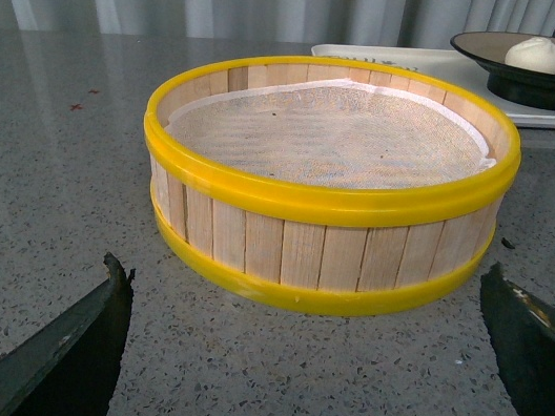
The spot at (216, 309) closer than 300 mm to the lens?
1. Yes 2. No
1. Yes
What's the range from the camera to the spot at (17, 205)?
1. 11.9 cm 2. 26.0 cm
2. 26.0 cm
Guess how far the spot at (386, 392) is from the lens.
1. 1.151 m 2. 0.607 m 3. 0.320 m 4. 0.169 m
4. 0.169 m
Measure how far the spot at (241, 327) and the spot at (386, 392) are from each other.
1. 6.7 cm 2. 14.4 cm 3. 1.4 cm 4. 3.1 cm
1. 6.7 cm
